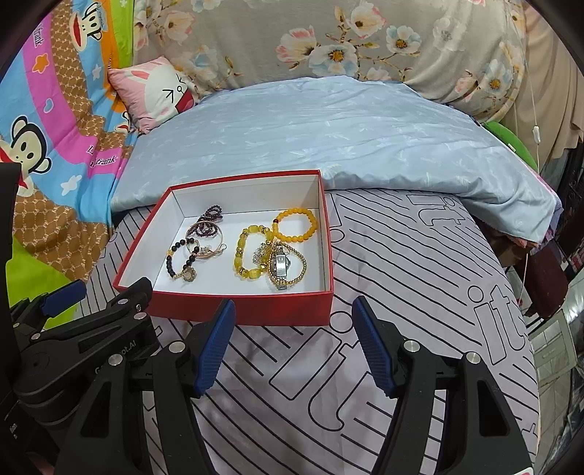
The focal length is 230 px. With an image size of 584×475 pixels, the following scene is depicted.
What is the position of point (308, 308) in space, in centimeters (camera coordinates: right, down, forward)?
(1.2, 5.2, 18.3)

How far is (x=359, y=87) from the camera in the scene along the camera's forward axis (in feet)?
2.449

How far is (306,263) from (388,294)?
0.334ft

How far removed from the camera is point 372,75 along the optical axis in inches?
30.97

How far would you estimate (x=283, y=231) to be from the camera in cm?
30.4

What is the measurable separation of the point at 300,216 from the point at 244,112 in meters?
0.499

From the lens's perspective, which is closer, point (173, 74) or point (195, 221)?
point (195, 221)

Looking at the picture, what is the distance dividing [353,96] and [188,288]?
81.1 cm

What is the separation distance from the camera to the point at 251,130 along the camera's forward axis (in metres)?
0.486

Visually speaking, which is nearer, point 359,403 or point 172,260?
point 359,403

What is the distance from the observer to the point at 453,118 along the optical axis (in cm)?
61.7

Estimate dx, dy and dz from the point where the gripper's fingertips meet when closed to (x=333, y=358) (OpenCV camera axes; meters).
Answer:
(0.036, 0.068, 0.061)

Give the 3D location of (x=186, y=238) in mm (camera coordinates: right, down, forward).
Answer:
(-153, -11, 300)

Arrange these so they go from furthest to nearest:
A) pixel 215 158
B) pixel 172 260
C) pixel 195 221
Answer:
pixel 215 158 → pixel 195 221 → pixel 172 260

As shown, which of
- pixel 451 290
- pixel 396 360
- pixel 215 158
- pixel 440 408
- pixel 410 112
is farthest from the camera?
pixel 410 112

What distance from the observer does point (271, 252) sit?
0.274 metres

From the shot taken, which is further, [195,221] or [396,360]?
[195,221]

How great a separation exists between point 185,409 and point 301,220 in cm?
28.4

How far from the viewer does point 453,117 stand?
63.2cm

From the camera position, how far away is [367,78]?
80.7 centimetres

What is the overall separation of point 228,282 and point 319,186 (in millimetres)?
169

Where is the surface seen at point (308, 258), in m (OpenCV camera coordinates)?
(0.018, 0.015, 0.271)

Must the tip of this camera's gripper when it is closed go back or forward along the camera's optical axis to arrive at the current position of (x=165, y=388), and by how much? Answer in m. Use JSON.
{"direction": "back", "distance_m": 0.077}

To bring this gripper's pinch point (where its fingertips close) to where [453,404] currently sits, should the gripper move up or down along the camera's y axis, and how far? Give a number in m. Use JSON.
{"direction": "down", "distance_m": 0.022}

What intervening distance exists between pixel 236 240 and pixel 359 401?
0.244 meters

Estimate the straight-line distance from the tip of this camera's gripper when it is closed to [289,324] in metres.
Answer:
0.091

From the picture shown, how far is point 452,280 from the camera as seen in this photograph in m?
0.224
